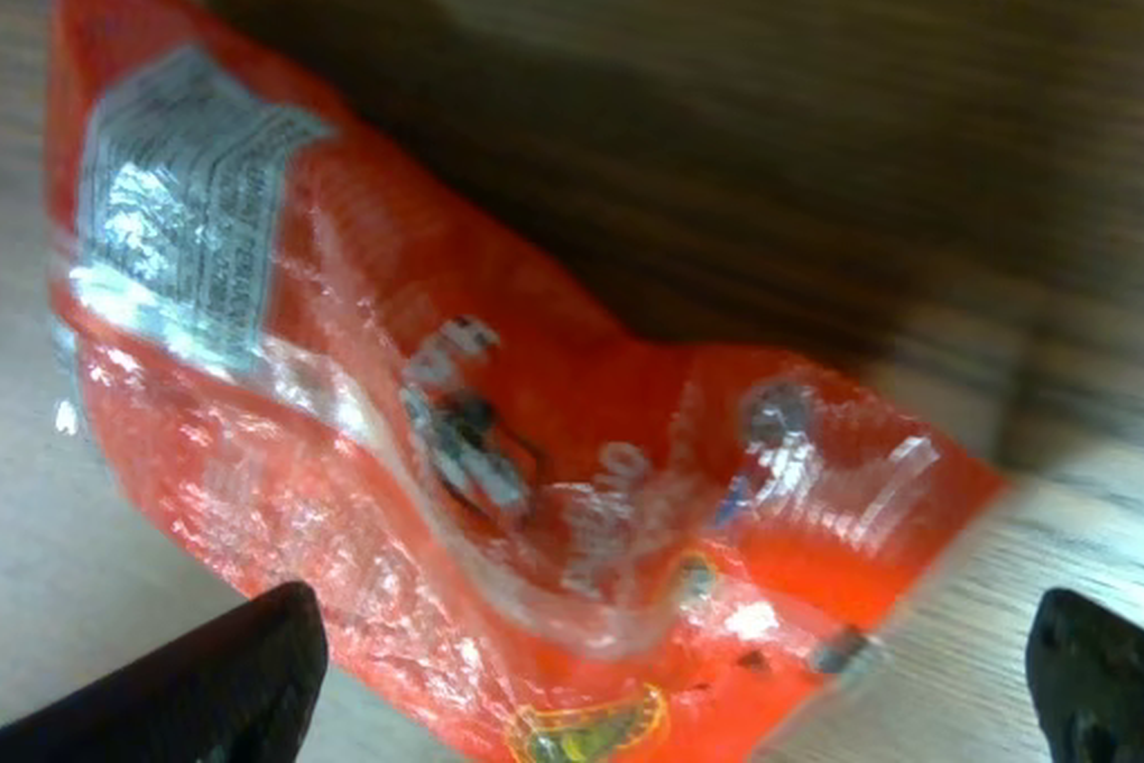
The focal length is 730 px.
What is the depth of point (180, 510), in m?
0.130
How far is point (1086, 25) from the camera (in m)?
0.085
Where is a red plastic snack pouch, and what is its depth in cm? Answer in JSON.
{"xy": [606, 526], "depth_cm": 9.3}
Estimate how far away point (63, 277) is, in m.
0.115
